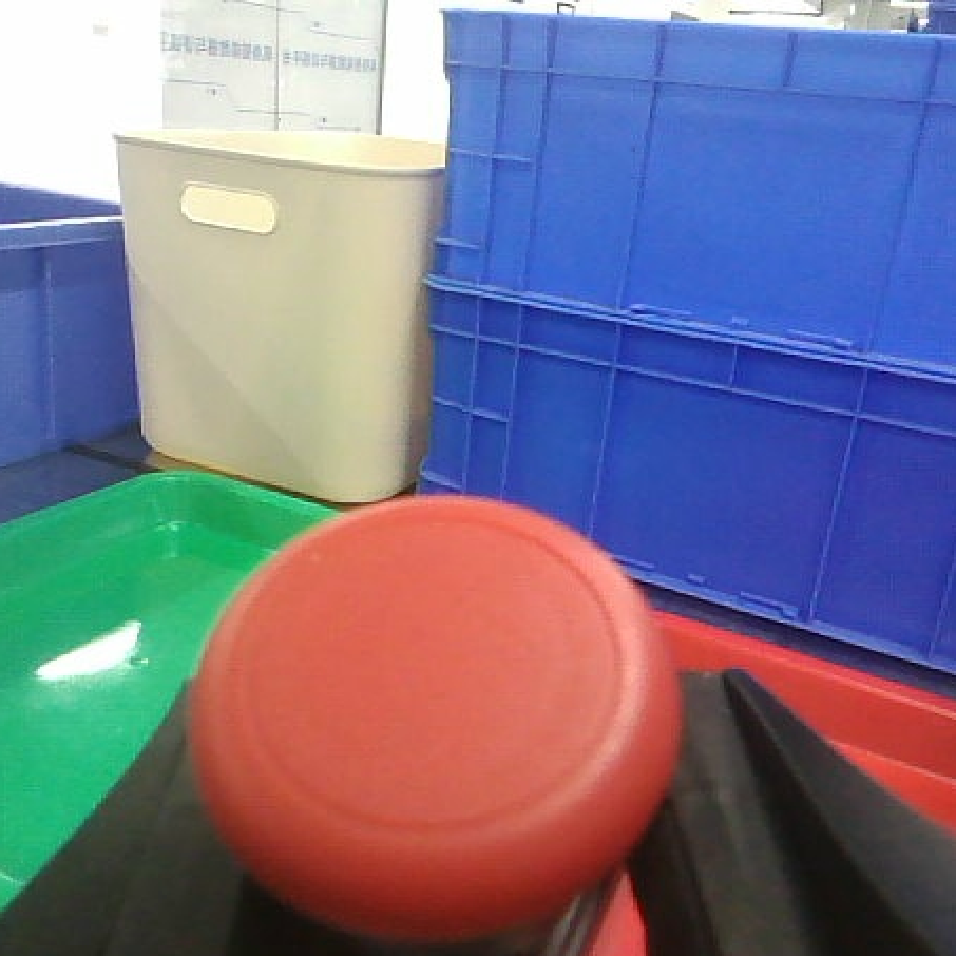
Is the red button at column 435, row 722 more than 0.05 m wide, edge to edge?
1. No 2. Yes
1
